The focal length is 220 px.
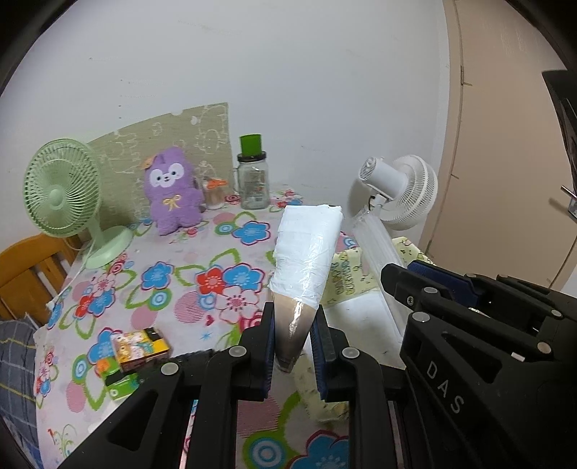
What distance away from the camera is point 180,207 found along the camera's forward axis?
1.557ft

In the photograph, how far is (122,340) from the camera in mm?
210

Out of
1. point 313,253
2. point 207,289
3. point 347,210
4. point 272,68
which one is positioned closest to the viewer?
point 313,253

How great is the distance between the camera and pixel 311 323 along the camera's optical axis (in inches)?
4.11

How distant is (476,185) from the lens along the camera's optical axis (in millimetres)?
754

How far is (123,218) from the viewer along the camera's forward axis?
0.532m

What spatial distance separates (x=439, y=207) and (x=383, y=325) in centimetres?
108.8

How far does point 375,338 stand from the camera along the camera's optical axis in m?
0.264

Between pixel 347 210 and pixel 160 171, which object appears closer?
pixel 160 171

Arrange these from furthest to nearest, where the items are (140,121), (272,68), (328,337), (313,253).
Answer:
(272,68) → (140,121) → (313,253) → (328,337)

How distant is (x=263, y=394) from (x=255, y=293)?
28.1 centimetres

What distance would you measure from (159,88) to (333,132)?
22.32 inches

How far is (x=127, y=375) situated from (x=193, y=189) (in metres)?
0.444

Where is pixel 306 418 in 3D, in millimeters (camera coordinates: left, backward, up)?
(-17, -192, -182)

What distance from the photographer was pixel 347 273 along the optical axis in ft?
0.888

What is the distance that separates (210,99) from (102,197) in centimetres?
42.1

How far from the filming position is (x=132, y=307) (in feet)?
1.016

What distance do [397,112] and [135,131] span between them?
3.080 ft

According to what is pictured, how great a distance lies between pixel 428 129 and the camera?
81.1 centimetres

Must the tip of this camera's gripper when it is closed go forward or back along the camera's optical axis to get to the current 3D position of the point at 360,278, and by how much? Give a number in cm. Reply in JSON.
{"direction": "forward", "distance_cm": 15.2}

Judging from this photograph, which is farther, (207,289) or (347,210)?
(347,210)

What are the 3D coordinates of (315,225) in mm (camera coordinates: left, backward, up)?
(-14, -124, 15)

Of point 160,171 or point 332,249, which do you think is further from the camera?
point 160,171

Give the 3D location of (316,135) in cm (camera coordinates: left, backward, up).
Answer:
(-8.6, -65.8, 38.4)

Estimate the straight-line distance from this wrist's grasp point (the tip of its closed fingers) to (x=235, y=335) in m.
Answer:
0.186

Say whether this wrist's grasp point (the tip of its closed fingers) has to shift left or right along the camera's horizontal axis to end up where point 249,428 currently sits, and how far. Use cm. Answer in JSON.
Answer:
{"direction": "left", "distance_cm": 4.4}

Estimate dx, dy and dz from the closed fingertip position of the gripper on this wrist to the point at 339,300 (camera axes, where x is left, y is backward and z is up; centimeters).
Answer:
(-6.6, -16.2, -3.1)
